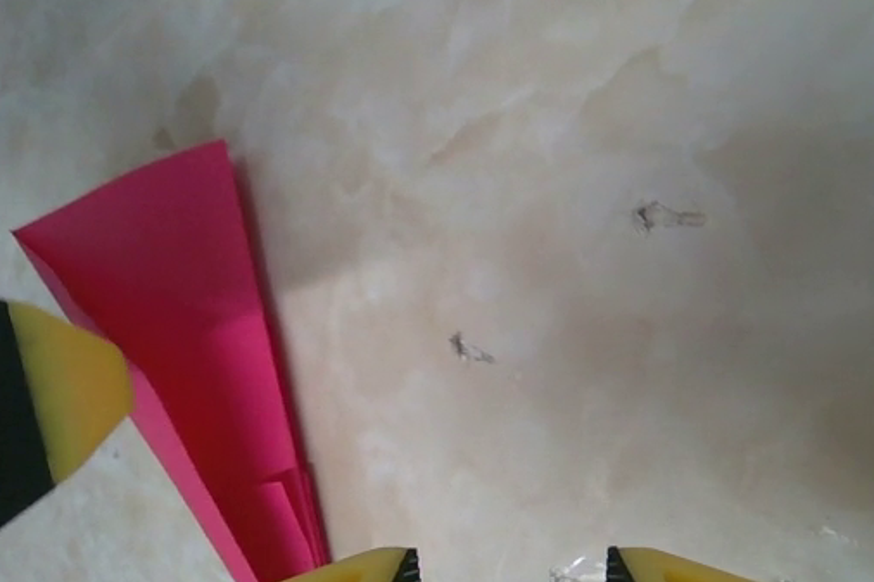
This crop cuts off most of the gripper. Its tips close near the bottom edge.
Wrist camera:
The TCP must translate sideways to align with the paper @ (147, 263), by 10.9 centimeters left.
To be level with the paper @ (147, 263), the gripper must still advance 12.3 centimeters.
